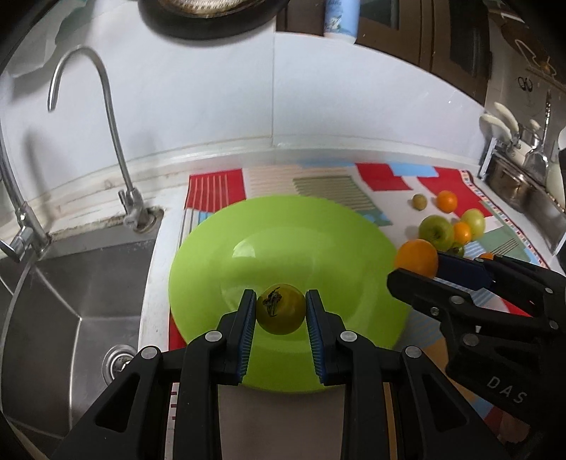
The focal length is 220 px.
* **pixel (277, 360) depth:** 134 mm.
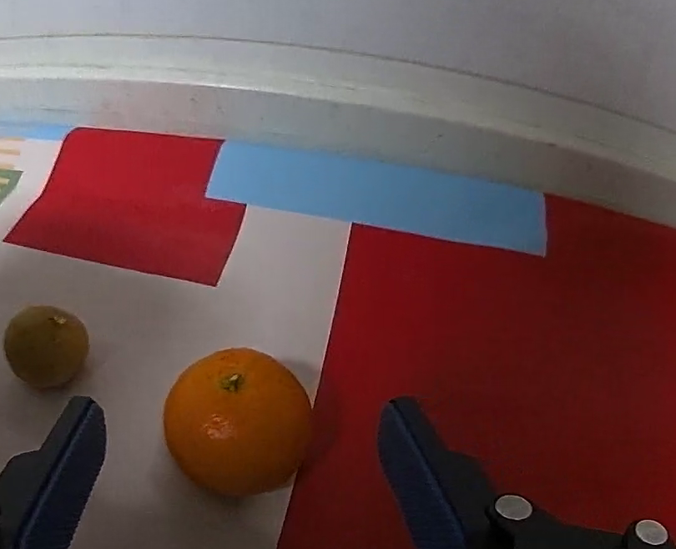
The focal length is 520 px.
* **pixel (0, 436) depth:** 136 mm.
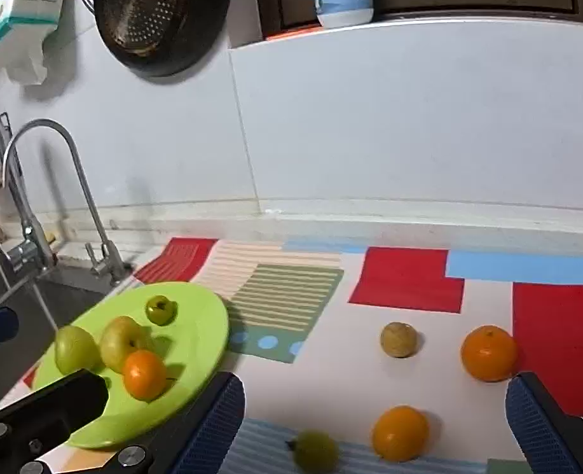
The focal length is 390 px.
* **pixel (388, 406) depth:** 248 mm.
